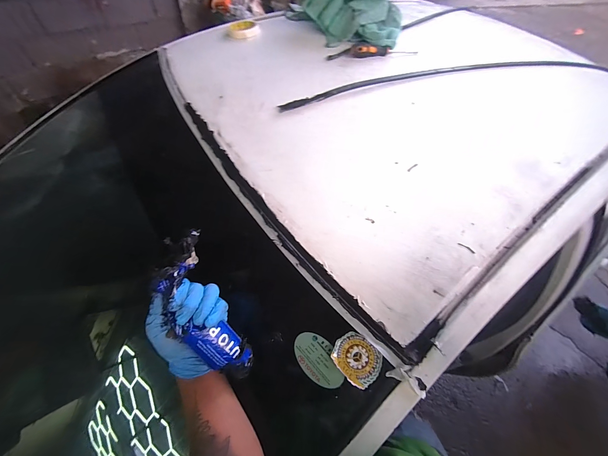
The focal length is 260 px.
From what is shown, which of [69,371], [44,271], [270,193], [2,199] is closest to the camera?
[270,193]

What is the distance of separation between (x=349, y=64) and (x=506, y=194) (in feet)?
1.578

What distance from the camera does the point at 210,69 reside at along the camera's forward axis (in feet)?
2.263

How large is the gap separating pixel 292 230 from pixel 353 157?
19.5cm

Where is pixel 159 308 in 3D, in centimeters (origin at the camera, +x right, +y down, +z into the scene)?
(-18.6, 10.3, 33.2)

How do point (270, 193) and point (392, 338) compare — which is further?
point (270, 193)

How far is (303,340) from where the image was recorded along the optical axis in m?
0.400

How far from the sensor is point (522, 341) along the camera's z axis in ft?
2.667

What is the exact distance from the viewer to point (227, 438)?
1.064 ft

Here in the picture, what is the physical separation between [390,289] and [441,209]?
0.177 metres

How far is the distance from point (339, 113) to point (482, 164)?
0.307 m

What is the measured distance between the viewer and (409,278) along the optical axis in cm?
41.3

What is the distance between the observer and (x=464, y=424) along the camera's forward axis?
1461mm

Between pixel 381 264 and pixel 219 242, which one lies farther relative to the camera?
pixel 219 242

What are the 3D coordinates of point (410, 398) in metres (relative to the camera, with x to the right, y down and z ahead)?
(0.149, 0.239, 0.363)

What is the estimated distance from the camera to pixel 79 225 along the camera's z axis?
3.647 feet

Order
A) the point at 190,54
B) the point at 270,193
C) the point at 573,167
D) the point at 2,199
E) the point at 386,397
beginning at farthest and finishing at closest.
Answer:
the point at 2,199, the point at 190,54, the point at 573,167, the point at 270,193, the point at 386,397

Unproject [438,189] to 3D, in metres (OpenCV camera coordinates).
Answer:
(0.249, -0.072, 0.481)

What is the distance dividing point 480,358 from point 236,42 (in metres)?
1.328

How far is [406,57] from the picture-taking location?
2.338 ft

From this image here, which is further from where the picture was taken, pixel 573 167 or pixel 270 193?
pixel 573 167

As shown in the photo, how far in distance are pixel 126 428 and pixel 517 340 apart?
1.677 m

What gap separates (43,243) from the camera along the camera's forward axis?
0.952 metres
